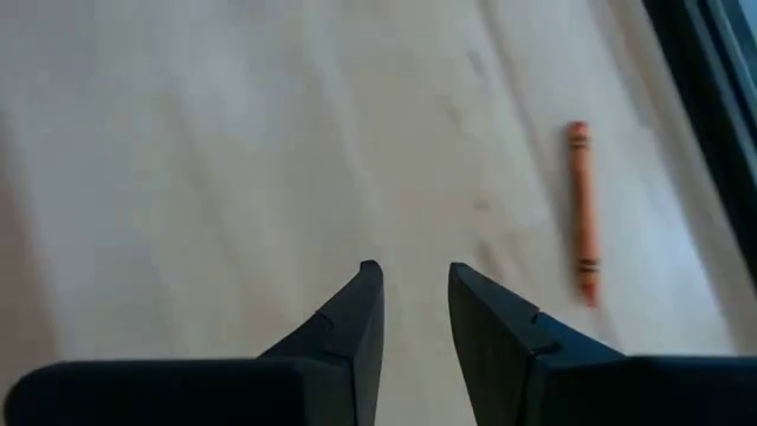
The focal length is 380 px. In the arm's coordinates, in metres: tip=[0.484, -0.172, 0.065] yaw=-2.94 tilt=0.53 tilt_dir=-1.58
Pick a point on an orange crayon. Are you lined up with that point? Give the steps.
Orange crayon: pixel (580, 136)
Where the gripper would land: (392, 276)
Offset right in the picture ~ 0.094 m
Offset up in the picture ~ 0.070 m
Picture right, in the arm's axes = (cos(yaw), sin(yaw)) = (cos(-2.94), sin(-2.94)) = (-0.980, -0.200)
Picture up, in the arm's axes = (-sin(yaw), cos(yaw)) = (0.200, -0.980)
Move = offset right * picture right + offset up * picture up = 0.094 * (-0.980, -0.200) + 0.070 * (0.200, -0.980) = (-0.078, -0.087) m
Target = tip + move = (0.484, -0.172) + (-0.078, -0.087) = (0.406, -0.259) m
Distance to move = sqrt((-0.078)**2 + (-0.087)**2) = 0.117 m
Lined up (within 0.02 m)? 0.117 >= 0.02, so no
